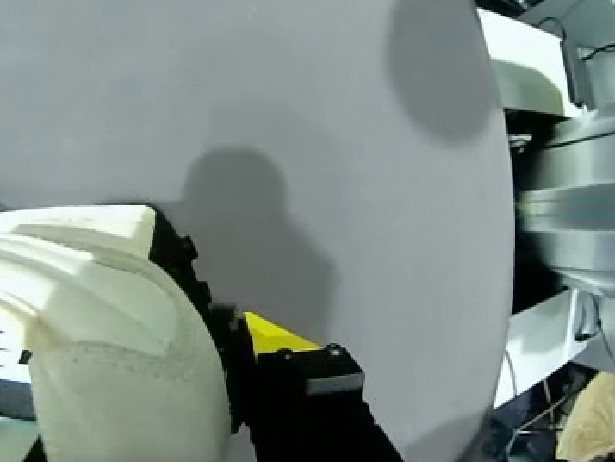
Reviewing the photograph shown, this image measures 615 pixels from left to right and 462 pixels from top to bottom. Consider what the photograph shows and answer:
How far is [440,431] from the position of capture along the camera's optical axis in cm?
32.5

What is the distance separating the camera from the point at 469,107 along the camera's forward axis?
0.312 meters

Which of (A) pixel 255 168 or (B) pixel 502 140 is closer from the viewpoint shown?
(A) pixel 255 168

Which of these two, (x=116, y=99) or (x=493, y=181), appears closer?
(x=116, y=99)

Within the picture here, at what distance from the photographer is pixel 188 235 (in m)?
0.238

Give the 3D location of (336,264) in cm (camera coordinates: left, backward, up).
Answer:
(-2.2, -27.4, -2.5)

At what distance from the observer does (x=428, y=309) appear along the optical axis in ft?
0.998

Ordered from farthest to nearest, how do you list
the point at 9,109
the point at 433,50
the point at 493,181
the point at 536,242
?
the point at 536,242
the point at 493,181
the point at 433,50
the point at 9,109

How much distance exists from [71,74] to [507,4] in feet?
5.024

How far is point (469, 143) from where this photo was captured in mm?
312

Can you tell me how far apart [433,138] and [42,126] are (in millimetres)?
313

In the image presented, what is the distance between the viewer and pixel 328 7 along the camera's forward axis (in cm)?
26.3

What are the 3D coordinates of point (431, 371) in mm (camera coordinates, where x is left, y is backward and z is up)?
(-121, -312, -132)

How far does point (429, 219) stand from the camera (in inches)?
11.78

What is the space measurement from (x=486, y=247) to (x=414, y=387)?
0.470 feet

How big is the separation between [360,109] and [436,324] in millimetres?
196

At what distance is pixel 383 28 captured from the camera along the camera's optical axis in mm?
280
